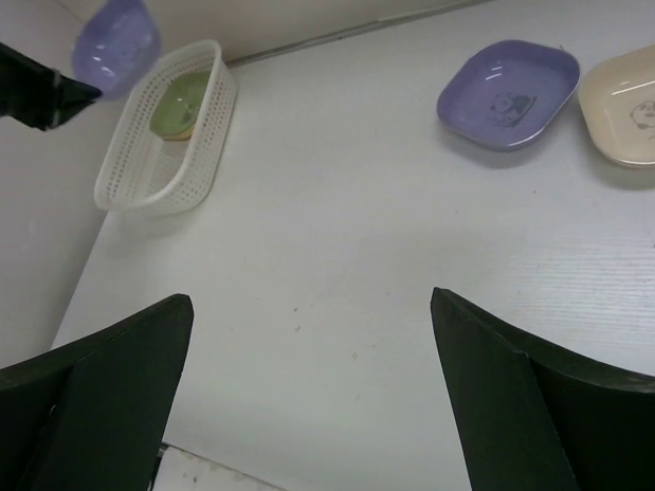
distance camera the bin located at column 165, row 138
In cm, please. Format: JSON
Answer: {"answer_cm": 80.1}
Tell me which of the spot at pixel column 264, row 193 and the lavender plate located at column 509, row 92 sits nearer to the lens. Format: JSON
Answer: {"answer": "lavender plate located at column 509, row 92"}
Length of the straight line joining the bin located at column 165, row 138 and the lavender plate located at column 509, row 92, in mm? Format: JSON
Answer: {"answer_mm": 608}
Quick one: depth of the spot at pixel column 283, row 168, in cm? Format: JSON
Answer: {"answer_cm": 67.0}
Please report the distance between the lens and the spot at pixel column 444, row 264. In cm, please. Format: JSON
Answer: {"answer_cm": 48.3}
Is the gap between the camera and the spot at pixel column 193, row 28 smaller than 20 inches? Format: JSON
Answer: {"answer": false}
